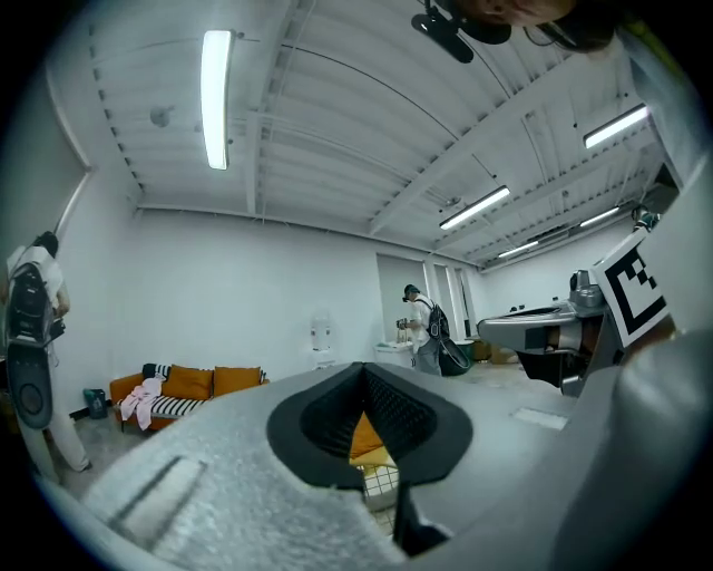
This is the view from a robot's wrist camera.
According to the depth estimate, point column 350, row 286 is 273 cm from the camera.
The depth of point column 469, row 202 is 242 cm.
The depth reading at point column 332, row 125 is 127 cm.
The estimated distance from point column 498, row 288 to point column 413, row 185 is 515 cm.
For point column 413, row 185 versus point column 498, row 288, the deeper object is point column 498, row 288.
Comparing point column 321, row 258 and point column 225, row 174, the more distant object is point column 321, row 258.
